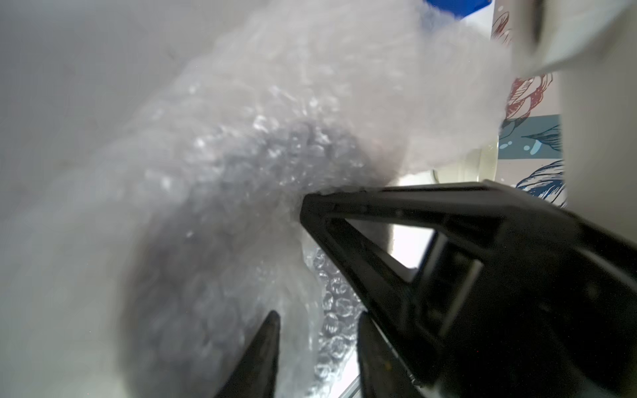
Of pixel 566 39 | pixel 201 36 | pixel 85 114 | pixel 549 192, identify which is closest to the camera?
pixel 566 39

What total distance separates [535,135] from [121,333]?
27.68 inches

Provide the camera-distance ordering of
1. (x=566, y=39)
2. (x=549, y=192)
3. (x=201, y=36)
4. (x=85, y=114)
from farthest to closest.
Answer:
(x=549, y=192) → (x=201, y=36) → (x=85, y=114) → (x=566, y=39)

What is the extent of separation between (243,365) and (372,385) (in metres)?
0.039

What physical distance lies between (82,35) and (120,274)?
86mm

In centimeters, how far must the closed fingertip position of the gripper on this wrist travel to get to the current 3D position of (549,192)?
62.9

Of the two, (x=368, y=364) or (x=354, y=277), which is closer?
(x=368, y=364)

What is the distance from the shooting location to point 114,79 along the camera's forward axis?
8.8cm

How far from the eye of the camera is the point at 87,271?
0.086m

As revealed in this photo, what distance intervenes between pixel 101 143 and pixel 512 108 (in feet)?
2.294

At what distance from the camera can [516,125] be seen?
507 mm

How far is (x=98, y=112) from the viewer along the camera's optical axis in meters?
0.086

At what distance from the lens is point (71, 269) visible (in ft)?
0.286

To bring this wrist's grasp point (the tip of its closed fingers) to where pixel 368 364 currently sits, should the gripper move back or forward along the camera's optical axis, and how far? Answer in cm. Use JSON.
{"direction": "back", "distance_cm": 2.2}

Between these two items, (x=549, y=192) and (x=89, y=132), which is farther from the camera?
(x=549, y=192)

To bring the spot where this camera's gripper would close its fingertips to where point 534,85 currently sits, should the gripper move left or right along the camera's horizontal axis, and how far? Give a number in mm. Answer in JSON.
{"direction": "right", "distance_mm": 467}

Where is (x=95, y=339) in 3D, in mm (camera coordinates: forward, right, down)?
(91, -91, 56)

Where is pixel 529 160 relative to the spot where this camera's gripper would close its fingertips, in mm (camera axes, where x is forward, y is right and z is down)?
(402, 473, -124)

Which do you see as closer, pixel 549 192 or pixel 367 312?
pixel 367 312

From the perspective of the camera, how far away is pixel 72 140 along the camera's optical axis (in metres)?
0.083

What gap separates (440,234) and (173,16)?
0.136 m

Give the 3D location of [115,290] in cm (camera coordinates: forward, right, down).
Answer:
(9.1, -8.3, 3.6)

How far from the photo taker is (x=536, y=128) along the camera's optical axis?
1.583ft

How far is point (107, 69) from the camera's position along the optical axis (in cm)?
8.7

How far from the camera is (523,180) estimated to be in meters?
0.507

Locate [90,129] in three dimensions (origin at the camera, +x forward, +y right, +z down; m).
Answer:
(0.085, -0.087, -0.024)
